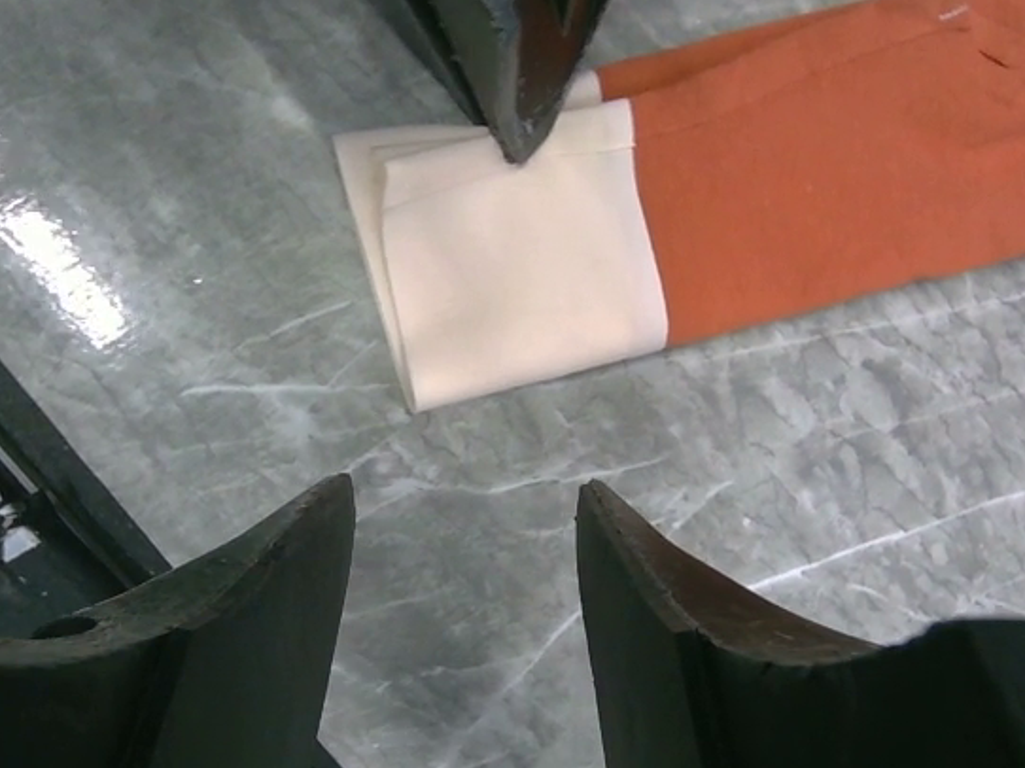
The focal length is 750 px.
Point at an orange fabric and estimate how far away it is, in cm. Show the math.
Pixel: (874, 144)
Edges: (835, 10), (904, 283)
Size in pixels = √((904 - 835)² + (283 - 10)²) = 282 px
True size ≈ 8.3 cm
Depth = focal length × true size / size in pixels = 750 × 8.3 / 282 = 22.1 cm
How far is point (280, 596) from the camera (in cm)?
9.8
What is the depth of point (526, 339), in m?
0.20
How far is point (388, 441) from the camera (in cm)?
20.8
